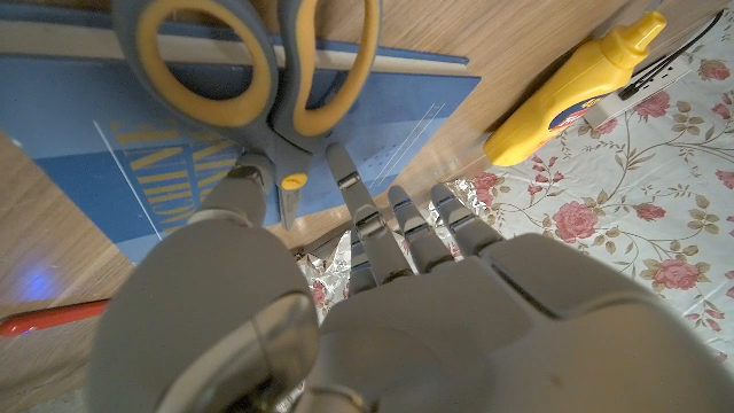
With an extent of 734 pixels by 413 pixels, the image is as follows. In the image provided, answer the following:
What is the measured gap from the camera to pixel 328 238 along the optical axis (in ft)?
1.578

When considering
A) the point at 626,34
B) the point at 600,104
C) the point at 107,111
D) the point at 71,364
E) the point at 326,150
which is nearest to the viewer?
the point at 107,111

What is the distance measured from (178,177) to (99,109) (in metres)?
0.048

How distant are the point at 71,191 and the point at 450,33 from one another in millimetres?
217

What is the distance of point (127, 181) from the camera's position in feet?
0.394

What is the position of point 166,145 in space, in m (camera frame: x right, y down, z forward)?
(-0.086, -0.027, 0.112)

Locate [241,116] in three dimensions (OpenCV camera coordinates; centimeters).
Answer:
(-4.9, -3.6, 10.3)

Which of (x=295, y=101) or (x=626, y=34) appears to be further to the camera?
(x=626, y=34)

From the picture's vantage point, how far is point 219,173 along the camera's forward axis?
0.145m

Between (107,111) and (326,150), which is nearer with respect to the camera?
(107,111)

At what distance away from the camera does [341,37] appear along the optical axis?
130 mm

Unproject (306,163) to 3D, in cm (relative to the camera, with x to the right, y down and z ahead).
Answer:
(-3.1, -2.6, 14.6)

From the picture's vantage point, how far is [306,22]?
8.4 cm

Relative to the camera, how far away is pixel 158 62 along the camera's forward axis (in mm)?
76

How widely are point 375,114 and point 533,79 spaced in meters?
0.249

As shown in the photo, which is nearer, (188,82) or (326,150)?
(188,82)

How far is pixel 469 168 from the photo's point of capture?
1.820 ft

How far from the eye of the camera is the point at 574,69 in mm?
267

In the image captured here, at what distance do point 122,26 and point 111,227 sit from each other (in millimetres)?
121

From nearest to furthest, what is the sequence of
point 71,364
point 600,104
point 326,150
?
point 326,150
point 71,364
point 600,104

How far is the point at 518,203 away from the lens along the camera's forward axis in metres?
0.627

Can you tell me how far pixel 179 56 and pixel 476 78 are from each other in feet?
0.606

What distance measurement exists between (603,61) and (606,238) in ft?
1.505
